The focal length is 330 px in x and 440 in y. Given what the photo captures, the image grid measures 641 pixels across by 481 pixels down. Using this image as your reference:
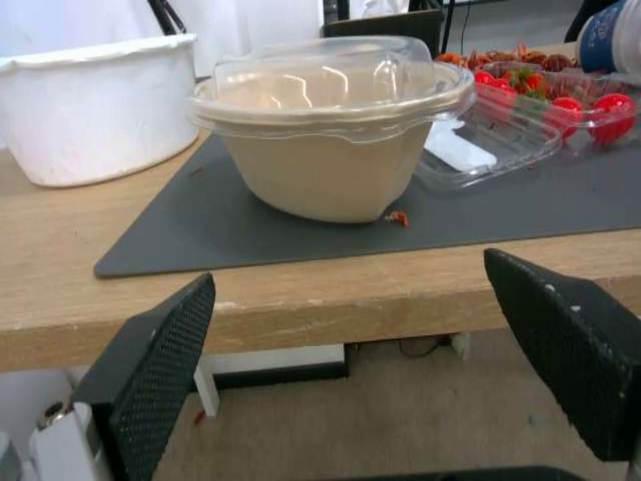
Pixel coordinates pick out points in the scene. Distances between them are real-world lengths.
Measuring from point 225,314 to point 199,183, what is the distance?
162 millimetres

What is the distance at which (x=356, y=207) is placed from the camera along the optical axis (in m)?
0.20

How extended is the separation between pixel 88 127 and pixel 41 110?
36 mm

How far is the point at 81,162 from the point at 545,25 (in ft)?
10.54

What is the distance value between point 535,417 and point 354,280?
1.06 m

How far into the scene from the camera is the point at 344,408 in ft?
3.42

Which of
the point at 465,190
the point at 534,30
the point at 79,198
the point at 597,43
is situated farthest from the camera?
the point at 534,30

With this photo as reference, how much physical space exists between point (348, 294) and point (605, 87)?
1.035 feet

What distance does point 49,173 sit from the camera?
33.2cm

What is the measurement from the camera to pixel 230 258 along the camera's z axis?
0.21 metres

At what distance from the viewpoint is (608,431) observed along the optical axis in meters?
0.07

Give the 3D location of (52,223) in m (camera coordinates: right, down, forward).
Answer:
(-0.236, -0.013, 0.285)

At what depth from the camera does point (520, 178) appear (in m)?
0.24

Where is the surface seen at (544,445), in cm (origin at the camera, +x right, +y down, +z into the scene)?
(62.9, 42.5, 89.8)

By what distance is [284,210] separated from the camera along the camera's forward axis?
9.14 inches

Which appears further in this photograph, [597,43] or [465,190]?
[597,43]

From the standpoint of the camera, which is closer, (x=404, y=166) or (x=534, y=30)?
(x=404, y=166)

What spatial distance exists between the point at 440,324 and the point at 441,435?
2.996 feet

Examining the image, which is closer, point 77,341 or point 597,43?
point 77,341

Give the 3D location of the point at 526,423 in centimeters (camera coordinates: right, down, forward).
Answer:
(60.9, 39.9, 94.6)

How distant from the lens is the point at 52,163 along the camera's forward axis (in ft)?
1.06

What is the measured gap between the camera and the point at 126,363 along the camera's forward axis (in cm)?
7.7

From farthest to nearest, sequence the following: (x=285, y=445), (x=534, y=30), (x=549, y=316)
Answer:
(x=534, y=30)
(x=285, y=445)
(x=549, y=316)
